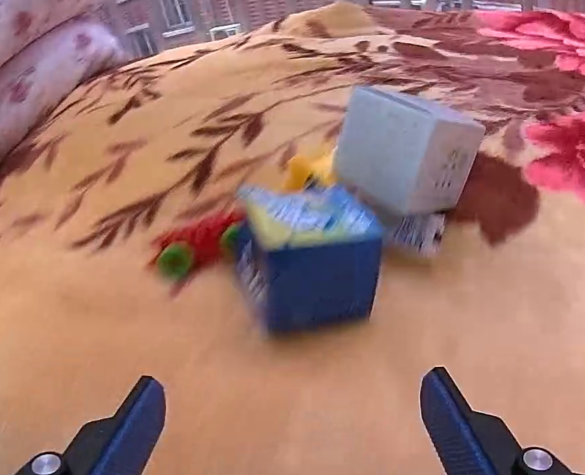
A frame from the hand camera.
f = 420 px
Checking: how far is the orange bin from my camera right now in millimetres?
orange bin not visible
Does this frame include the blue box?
yes
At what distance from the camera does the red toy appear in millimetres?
approx. 245mm
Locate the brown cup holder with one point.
not visible
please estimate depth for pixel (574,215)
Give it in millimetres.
approx. 229mm
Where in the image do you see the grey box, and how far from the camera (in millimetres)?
(408,149), 214mm
